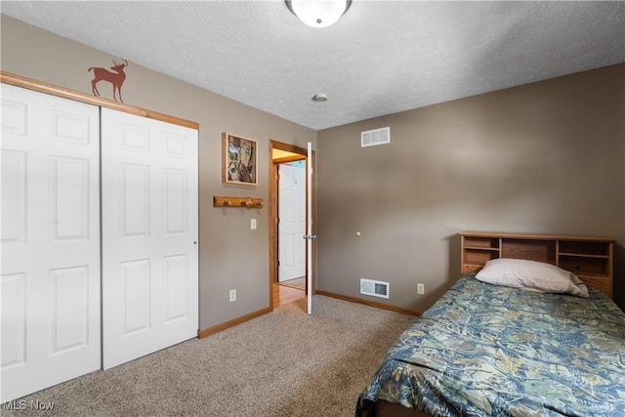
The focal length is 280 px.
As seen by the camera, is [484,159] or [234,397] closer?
[234,397]

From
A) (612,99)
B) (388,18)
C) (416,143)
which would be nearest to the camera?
(388,18)

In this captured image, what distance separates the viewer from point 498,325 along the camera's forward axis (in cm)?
142

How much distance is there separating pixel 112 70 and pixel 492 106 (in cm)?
335

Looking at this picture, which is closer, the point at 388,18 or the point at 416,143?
the point at 388,18

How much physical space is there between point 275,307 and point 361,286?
1.13m

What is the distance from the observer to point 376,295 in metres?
3.49

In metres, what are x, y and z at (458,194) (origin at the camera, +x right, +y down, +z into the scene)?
(1.53, -0.14, 2.91)

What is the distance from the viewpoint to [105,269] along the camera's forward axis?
2090mm

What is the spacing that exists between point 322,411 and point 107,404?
4.36 feet

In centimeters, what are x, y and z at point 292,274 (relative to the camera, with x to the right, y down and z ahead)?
(-36, 120, 503)

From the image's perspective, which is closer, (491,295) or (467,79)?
(491,295)

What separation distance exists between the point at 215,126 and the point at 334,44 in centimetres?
145

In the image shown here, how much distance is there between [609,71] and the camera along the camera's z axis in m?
2.24

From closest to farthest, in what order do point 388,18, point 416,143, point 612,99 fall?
point 388,18
point 612,99
point 416,143

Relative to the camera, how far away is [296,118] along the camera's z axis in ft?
11.6

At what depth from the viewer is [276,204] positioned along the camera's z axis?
15.6ft

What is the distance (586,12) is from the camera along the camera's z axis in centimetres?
162

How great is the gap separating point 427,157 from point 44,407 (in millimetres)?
3699

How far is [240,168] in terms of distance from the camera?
298 centimetres

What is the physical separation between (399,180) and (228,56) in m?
2.22

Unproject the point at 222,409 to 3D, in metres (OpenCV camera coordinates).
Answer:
(-0.55, 1.22, 1.69)

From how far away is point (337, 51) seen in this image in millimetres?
2021
